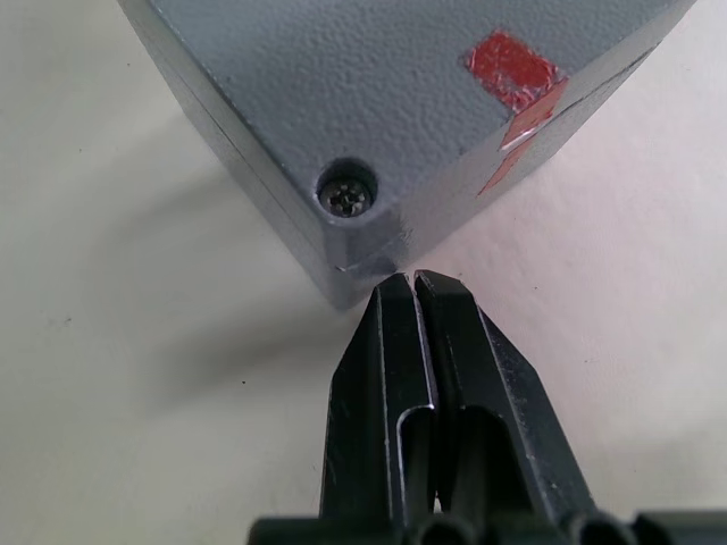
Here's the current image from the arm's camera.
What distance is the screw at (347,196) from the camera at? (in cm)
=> 5.7 centimeters.
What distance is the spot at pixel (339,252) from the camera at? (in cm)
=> 6.4 centimeters.
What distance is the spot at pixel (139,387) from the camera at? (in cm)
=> 9.6 centimeters.
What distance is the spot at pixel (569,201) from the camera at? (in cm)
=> 11.4 centimeters.
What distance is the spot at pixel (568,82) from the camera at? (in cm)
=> 6.3 centimeters.
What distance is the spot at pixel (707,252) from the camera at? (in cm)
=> 11.1 centimeters.
